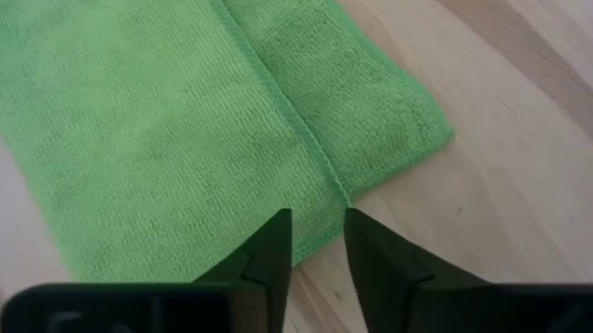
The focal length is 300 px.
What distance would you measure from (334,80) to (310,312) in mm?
97

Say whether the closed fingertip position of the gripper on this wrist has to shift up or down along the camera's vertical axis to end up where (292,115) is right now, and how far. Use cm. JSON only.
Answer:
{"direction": "up", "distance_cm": 4.1}

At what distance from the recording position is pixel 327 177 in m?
0.12

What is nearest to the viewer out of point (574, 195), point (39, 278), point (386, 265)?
point (386, 265)

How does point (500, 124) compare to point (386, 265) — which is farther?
point (500, 124)

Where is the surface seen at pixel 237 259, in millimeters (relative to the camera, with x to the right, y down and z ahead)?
(-13, 21, 67)

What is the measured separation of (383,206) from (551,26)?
101mm

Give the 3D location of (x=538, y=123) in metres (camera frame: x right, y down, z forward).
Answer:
(0.096, -0.018, 0.118)

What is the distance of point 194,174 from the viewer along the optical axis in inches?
5.21

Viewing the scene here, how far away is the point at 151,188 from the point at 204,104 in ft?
0.15

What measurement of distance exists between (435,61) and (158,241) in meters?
0.14

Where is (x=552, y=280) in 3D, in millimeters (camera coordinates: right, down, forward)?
(95, 42, 111)

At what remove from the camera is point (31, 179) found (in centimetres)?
14.9

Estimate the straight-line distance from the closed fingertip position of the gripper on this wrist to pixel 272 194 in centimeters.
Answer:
2.7

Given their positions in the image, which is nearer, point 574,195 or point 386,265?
point 386,265

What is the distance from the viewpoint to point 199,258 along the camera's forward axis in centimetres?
12.8

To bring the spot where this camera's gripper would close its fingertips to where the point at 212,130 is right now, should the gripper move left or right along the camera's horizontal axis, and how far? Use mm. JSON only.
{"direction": "left", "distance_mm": 47}

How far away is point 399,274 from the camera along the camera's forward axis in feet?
0.21

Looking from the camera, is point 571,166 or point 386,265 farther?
point 571,166

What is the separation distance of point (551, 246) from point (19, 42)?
0.27 metres

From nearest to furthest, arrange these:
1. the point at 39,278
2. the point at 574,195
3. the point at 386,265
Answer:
1. the point at 386,265
2. the point at 574,195
3. the point at 39,278

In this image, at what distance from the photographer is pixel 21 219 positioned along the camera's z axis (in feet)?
0.50

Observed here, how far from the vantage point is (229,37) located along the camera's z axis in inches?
5.38

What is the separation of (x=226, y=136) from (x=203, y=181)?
0.073 ft

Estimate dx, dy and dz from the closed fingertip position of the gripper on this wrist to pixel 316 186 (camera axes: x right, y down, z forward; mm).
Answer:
(-3, -11, 13)

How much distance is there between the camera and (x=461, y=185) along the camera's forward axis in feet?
0.39

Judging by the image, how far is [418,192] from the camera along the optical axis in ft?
0.40
